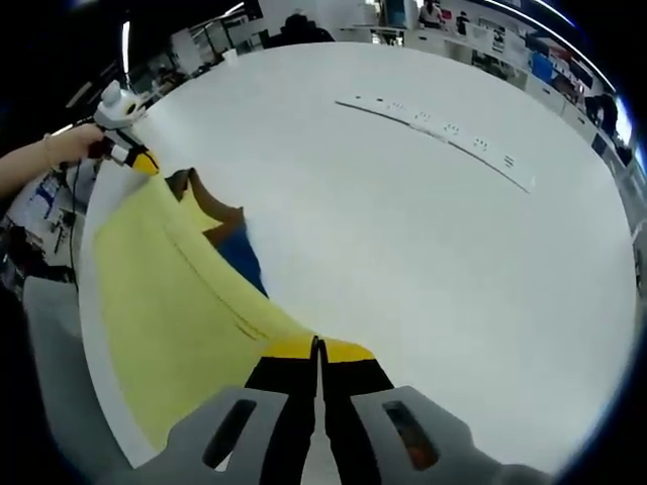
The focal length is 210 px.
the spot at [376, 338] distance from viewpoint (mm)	121
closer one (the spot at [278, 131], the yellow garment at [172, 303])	yellow garment at [172, 303]
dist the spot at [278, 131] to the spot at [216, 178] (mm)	101
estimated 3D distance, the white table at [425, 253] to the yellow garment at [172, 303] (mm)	211
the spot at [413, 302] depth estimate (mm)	127
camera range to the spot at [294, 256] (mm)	160
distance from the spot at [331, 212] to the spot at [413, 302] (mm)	94
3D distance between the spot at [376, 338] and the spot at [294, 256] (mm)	83
